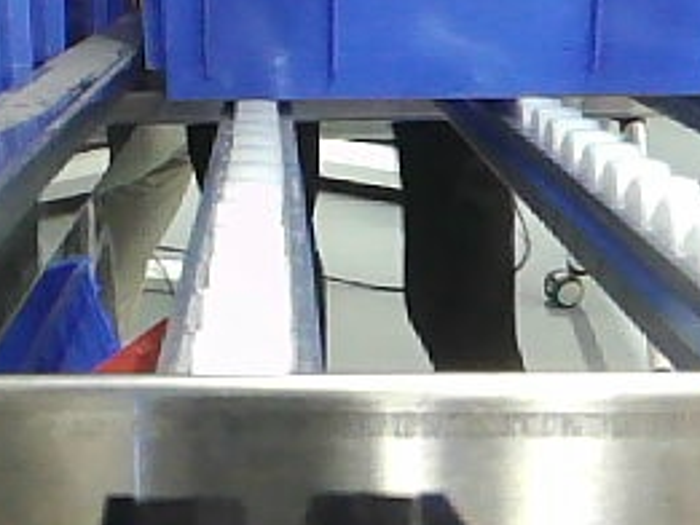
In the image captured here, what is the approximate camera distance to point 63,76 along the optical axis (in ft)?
2.273

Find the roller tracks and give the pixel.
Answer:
[250, 258]

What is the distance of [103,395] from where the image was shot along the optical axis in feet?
0.640

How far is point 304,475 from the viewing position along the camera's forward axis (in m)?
0.226

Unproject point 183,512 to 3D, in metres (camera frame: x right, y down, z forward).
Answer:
(-0.013, 0.020, 0.107)

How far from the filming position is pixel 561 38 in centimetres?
73.3

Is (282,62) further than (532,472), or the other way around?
(282,62)

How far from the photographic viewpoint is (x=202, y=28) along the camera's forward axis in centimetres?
72.0

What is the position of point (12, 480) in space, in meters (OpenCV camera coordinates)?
(-0.053, 0.035, 0.208)

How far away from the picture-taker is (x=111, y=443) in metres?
0.209

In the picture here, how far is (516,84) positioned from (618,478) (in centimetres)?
53.9

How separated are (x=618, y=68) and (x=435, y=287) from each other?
55.6 cm

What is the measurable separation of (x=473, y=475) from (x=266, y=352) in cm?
10.9

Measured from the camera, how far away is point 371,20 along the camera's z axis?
72.4 centimetres

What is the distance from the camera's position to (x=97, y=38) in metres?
0.825

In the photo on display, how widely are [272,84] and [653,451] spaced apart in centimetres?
53.7
